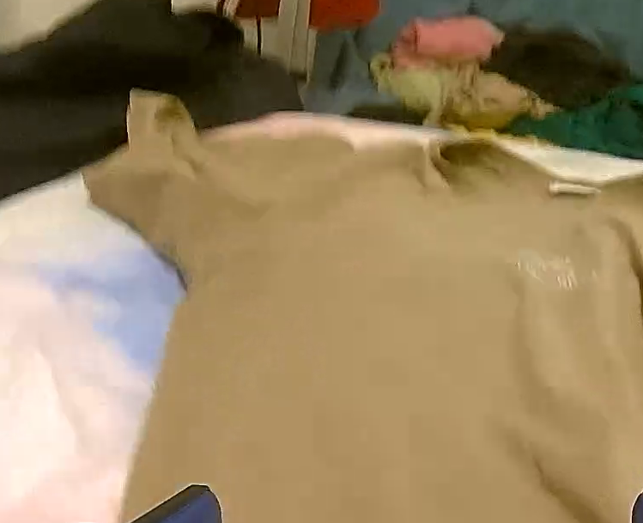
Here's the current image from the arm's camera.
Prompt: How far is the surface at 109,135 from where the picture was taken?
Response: 51.8 cm

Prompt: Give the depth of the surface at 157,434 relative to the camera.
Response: 28.6 cm

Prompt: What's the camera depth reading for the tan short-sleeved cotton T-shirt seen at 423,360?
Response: 34.9 cm

